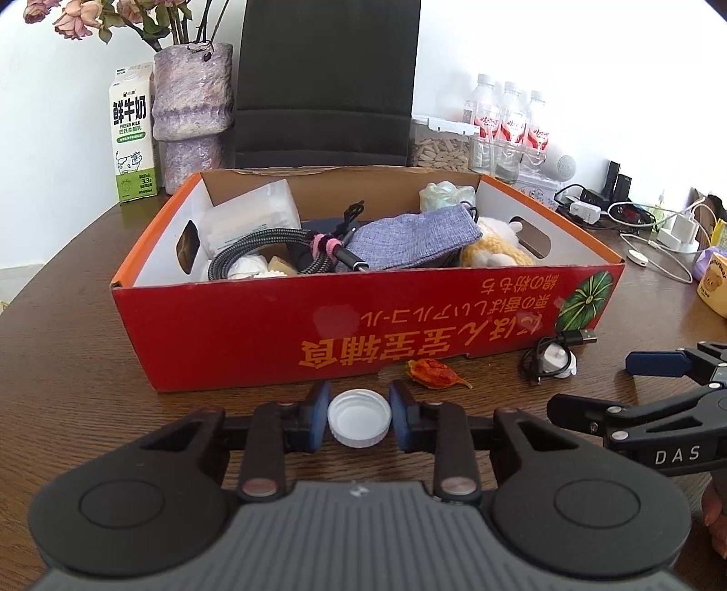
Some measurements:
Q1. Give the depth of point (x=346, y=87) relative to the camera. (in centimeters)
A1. 41

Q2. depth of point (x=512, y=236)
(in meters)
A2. 0.30

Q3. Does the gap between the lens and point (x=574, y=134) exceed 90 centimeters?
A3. No

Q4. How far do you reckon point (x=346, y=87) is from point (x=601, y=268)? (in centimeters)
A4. 40

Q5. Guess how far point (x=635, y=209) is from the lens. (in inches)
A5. 24

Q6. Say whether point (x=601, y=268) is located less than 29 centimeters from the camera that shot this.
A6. Yes

